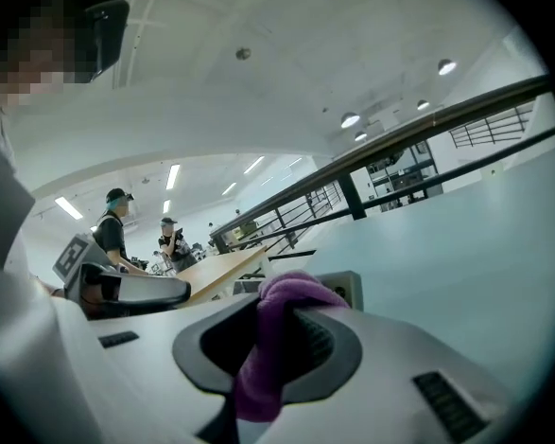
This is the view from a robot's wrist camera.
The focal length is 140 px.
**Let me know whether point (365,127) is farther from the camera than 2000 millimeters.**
Yes

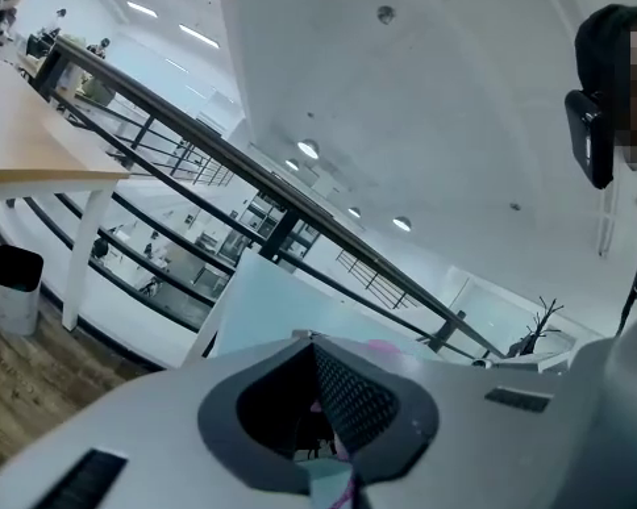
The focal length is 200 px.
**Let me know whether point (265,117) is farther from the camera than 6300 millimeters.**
No

